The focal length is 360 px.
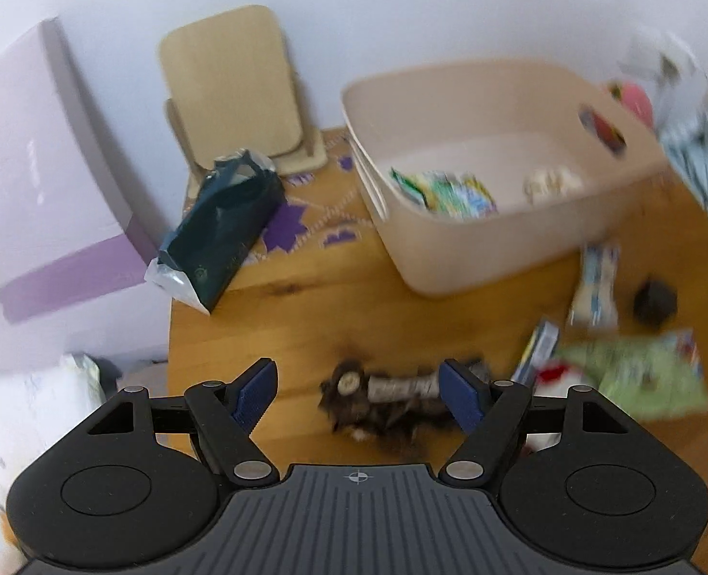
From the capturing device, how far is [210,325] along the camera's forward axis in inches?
12.54

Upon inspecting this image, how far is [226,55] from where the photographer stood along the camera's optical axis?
0.991 ft

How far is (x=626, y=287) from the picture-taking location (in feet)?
0.975

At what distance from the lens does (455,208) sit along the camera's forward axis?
0.281m

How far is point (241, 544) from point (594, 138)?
18.22 inches

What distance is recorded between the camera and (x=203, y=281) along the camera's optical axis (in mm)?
305

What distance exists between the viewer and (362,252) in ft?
1.133

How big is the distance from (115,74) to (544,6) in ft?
1.825

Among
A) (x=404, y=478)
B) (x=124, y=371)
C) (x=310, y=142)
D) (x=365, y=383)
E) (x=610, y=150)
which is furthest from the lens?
(x=124, y=371)

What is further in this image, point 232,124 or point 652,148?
point 232,124

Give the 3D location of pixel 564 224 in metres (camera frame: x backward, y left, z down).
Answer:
(-0.249, -0.167, -0.050)

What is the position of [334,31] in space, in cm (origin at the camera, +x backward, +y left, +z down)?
(-34.5, 2.4, -29.9)

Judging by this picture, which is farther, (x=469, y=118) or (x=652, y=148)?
(x=469, y=118)

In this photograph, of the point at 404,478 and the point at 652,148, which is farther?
the point at 652,148

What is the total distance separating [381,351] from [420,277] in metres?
0.068

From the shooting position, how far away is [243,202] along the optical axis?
1.088 feet

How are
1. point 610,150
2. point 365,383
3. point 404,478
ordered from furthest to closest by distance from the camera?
point 610,150 → point 365,383 → point 404,478

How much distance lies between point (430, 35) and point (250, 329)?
0.399 m

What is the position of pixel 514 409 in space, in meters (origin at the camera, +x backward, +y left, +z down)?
(-0.081, -0.040, 0.031)

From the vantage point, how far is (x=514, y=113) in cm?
37.3

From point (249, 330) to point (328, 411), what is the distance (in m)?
0.115

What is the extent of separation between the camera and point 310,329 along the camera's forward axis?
30.8 centimetres

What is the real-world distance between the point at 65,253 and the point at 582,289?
608mm
